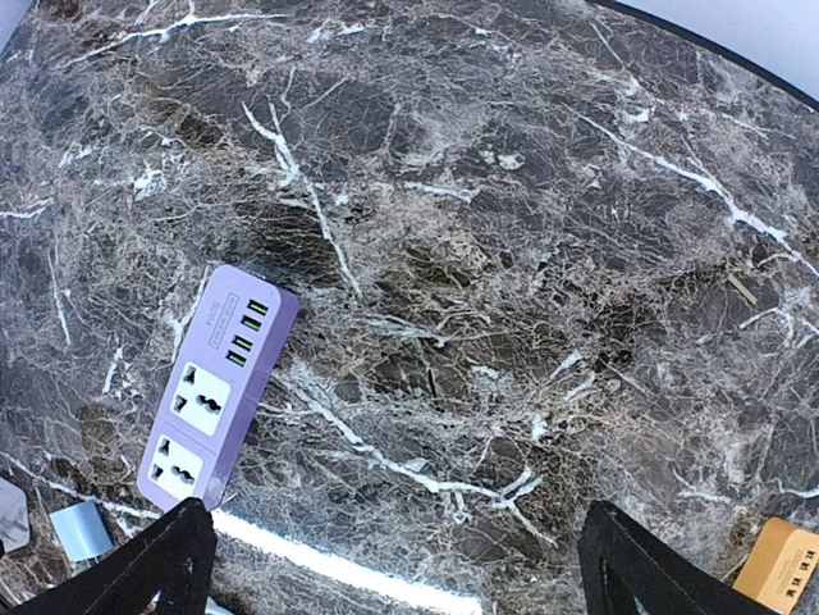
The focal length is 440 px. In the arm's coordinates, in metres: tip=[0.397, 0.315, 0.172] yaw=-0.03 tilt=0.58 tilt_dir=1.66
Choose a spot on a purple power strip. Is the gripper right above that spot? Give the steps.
Purple power strip: pixel (239, 327)
Going straight down, the gripper lands at: (422, 432)
Error right in the picture ≈ -0.100 m
Error up in the picture ≈ 0.060 m
Picture right, in the arm's axes = (cos(yaw), sin(yaw)) = (cos(-0.03), sin(-0.03)) = (1.000, -0.030)
Picture up, in the arm's axes = (-sin(yaw), cos(yaw)) = (0.030, 1.000)
Move = error right × picture right + error up × picture up = -0.100 × (1.000, -0.030) + 0.060 × (0.030, 1.000) = (-0.098, 0.063) m
Goal = tip + move = (0.397, 0.315) + (-0.098, 0.063) = (0.299, 0.378) m
Distance to move = √((-0.098)² + 0.063²) = 0.117 m
Lined up (within 0.02 m)? 0.117 ≥ 0.02, so no
